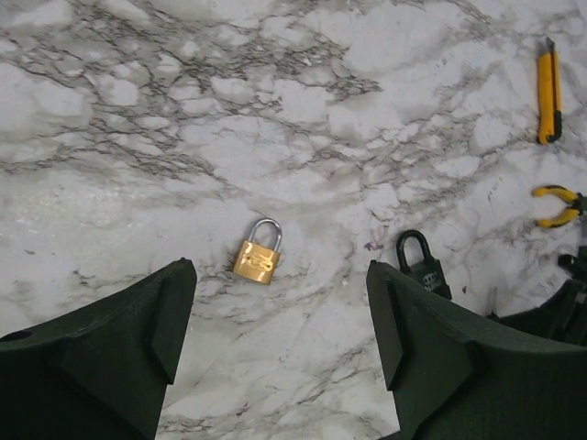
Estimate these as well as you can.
Figure out whether the brass padlock at (x=255, y=263) lies left or right of the hand. Tell me briefly. Relative to the end effector, the brass padlock at (x=255, y=263) falls on the left.
Give me the fingertip distance to the black padlock at (x=426, y=272). Measure in centimetres. No need to be exact. Tell me briefly. Distance from the claw tips to the black padlock at (x=426, y=272) is estimated at 27cm.
Would moving the gripper 5cm in its pointing direction leave it still before the brass padlock at (x=255, y=263)? yes
